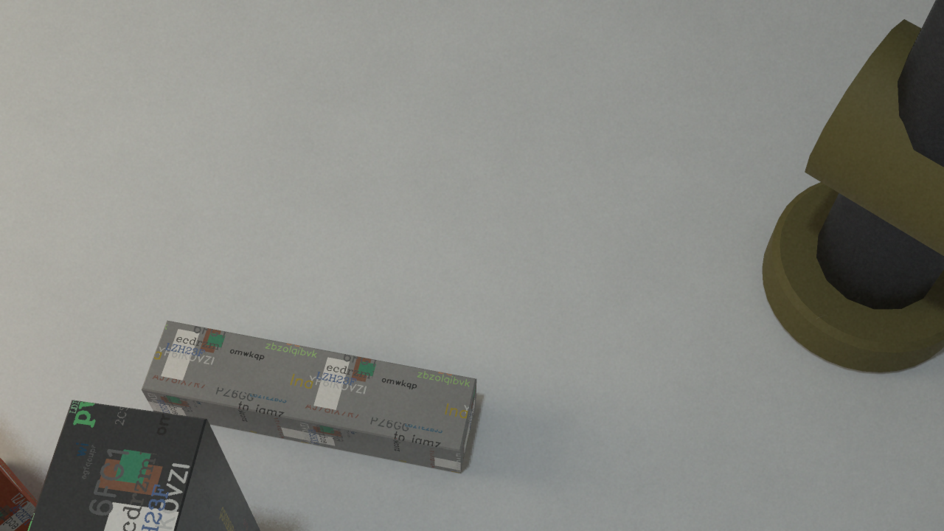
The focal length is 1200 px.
The straight-line distance between the box at 313,396 and the spot at pixel 652,37 is 0.366m.
The straight-line distance between the spot at pixel 249,363 and the spot at pixel 237,352 is 0.011m.
The straight-line distance between the spot at pixel 710,417 and the spot at pixel 804,261 is 0.110m.
The straight-line distance between the spot at pixel 529,288 and the spot at pixel 830,259 is 0.181m.
The photo places the box at 313,396 at a depth of 0.673m.
Between the spot at pixel 804,261 and the spot at pixel 652,37, the nearer to the camera turns out to be the spot at pixel 804,261.
The distance between the lens and the spot at pixel 710,417 is 0.707m.
